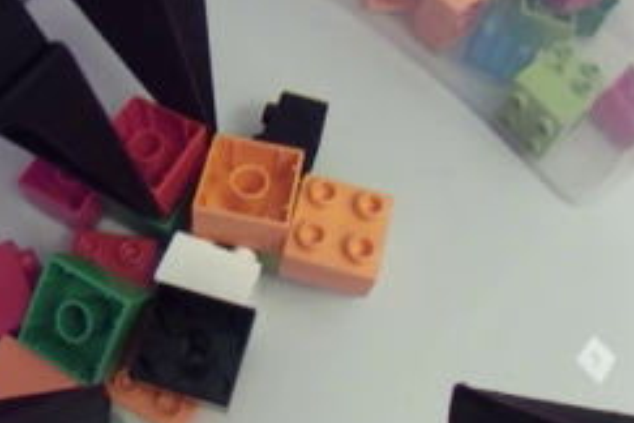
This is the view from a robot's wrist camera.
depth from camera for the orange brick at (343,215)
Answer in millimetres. 195 millimetres.
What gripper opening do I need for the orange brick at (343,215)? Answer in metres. 0.029 metres.
